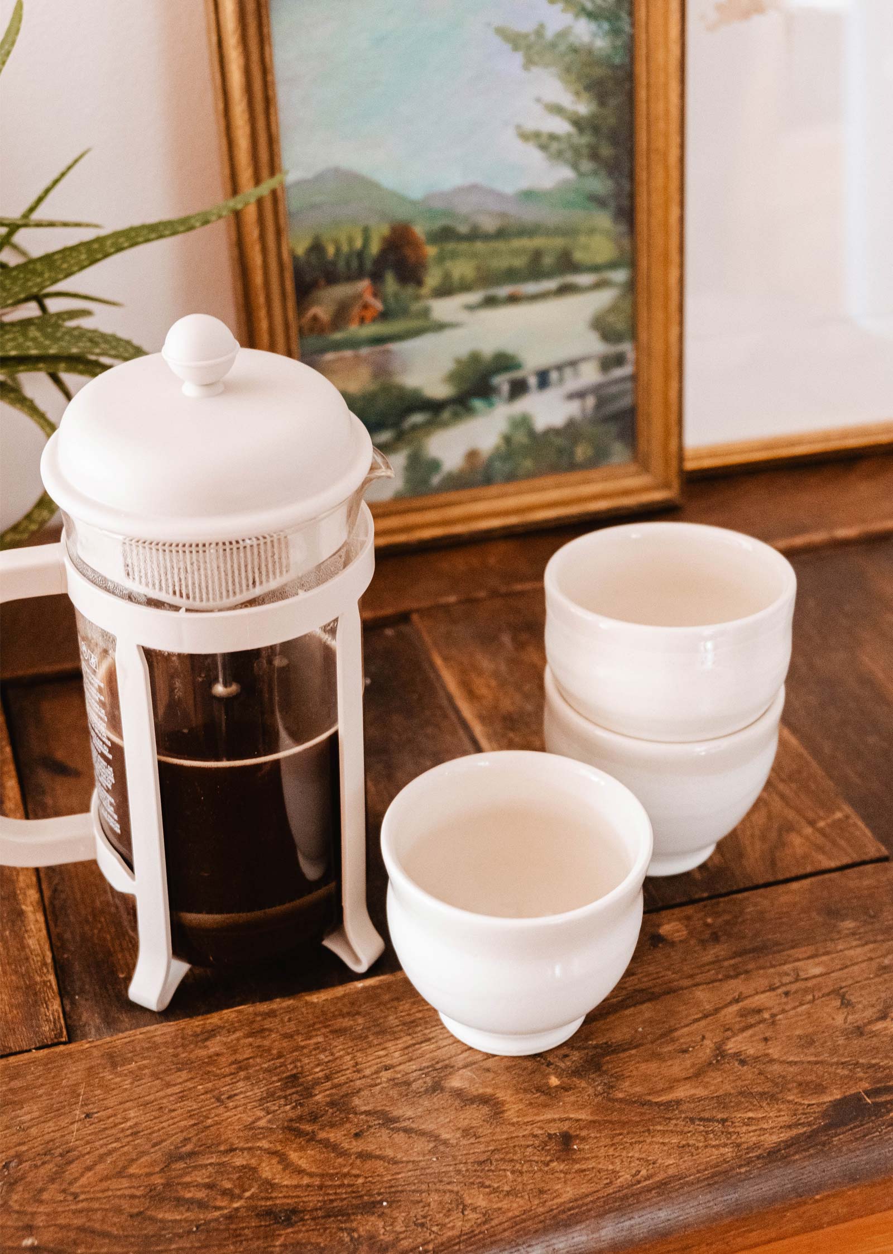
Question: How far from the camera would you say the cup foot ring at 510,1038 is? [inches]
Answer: 26.3in

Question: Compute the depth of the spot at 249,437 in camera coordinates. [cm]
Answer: 61.0cm

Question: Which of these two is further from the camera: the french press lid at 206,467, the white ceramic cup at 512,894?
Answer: The white ceramic cup

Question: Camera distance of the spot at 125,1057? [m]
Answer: 0.681m

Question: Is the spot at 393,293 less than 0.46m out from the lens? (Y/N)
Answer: N

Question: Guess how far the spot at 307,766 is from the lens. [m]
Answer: 0.677m

